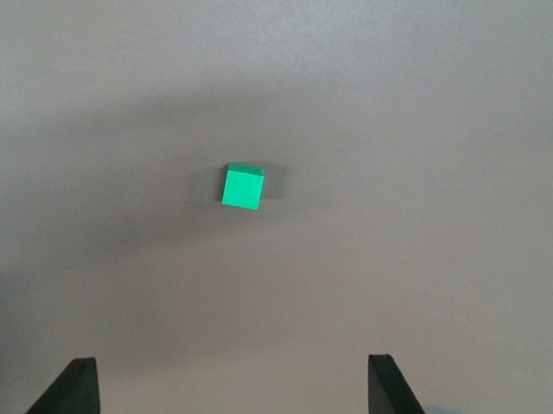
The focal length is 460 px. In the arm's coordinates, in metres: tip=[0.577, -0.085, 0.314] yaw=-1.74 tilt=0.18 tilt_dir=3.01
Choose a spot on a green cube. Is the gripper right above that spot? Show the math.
Green cube: at (244, 181)
Spot straight below the gripper: (248, 166)
Error right in the picture ~ -0.004 m
Error up in the picture ~ -0.012 m
Picture right, in the arm's axes = (cos(yaw), sin(yaw)) = (cos(-1.74), sin(-1.74)) = (-0.168, -0.986)
Picture up, in the arm's axes = (-sin(yaw), cos(yaw)) = (0.986, -0.168)
Move = error right * picture right + error up * picture up = -0.004 * (-0.168, -0.986) + (-0.012) * (0.986, -0.168) = (-0.011, 0.006) m
Goal = tip + move = (0.577, -0.085) + (-0.011, 0.006) = (0.566, -0.079) m
Distance to move = sqrt((-0.011)**2 + 0.006**2) = 0.013 m
Lined up (within 0.02 m)? 0.013 < 0.02, so yes
